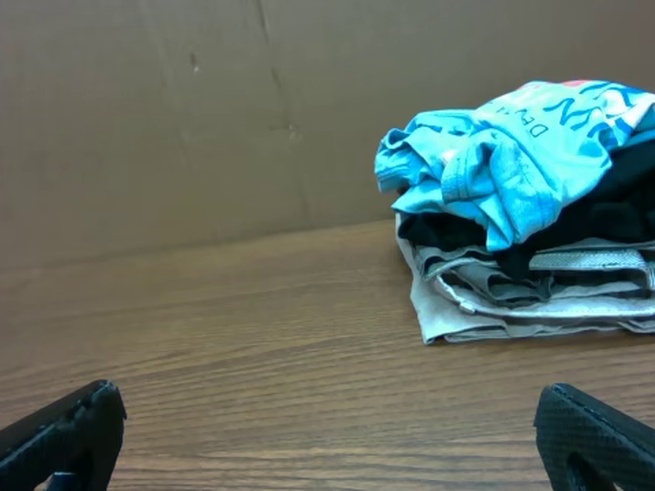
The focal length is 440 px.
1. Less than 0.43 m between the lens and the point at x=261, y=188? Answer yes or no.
no
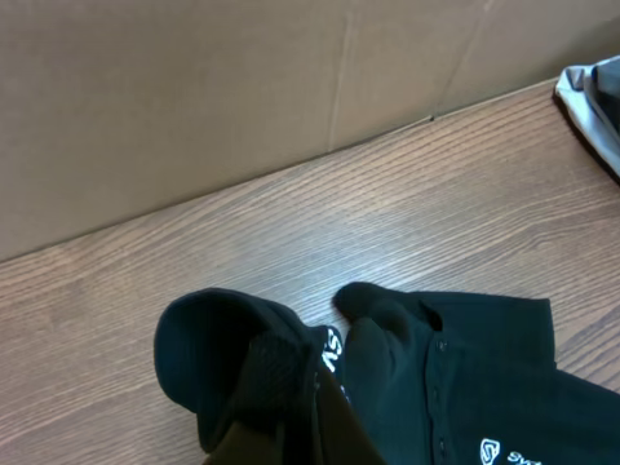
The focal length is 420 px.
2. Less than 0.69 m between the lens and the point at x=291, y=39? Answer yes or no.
yes
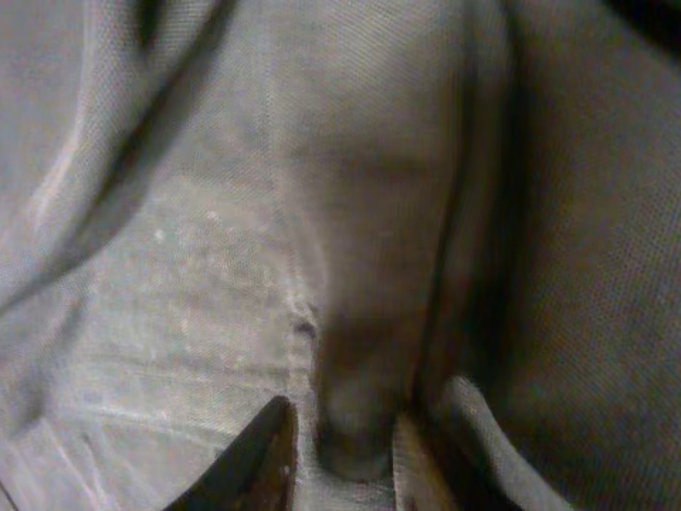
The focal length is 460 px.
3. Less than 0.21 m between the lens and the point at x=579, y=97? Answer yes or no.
yes
